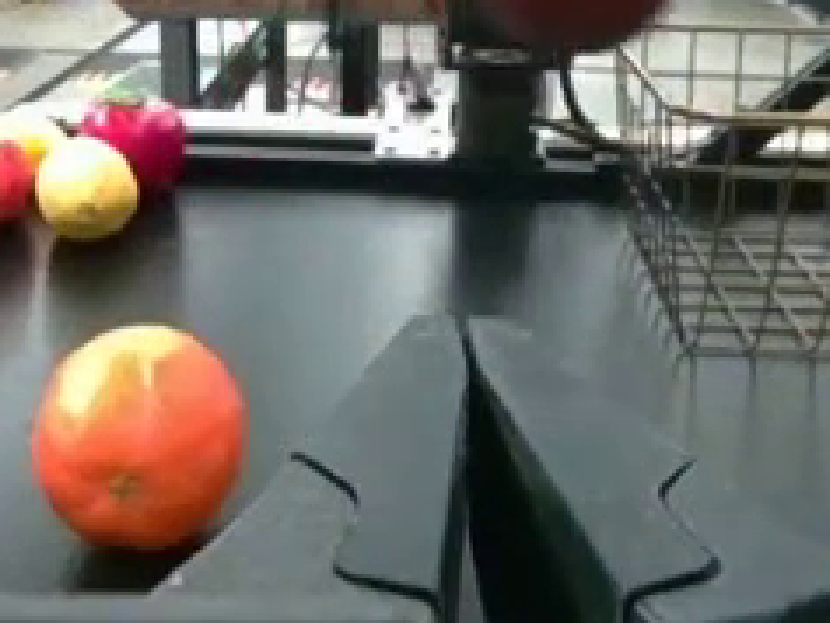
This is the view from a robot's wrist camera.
teleop here, will the yellow fruit at <85, 183> fit between the pads at 3 centimetres open? Reply YES or NO.

NO.

